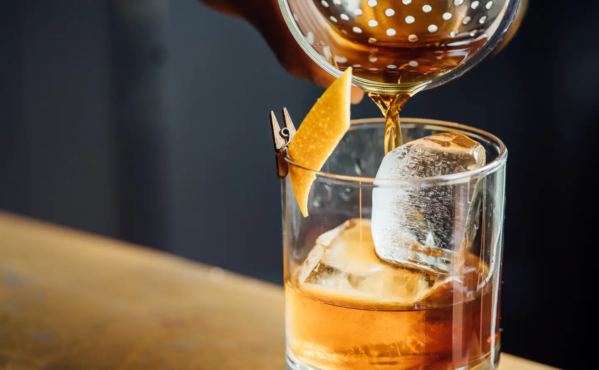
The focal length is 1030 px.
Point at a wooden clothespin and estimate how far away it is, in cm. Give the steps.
Position in the image: (282, 141)
Edge pixels: (282, 178), (283, 108)
Apparent size = sqrt((283 - 282)^2 + (178 - 108)^2) = 70 px
True size: about 2.5 cm
Depth = focal length * true size / apparent size = 1030 * 2.5 / 70 = 36.8 cm
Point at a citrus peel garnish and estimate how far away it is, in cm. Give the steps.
Position in the image: (319, 137)
Edge pixels: (295, 198), (349, 67)
Apparent size = sqrt((349 - 295)^2 + (198 - 67)^2) = 142 px
True size: about 5.0 cm
Depth = focal length * true size / apparent size = 1030 * 5.0 / 142 = 36.3 cm
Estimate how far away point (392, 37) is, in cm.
36.2
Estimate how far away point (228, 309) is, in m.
0.487
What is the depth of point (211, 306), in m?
0.490
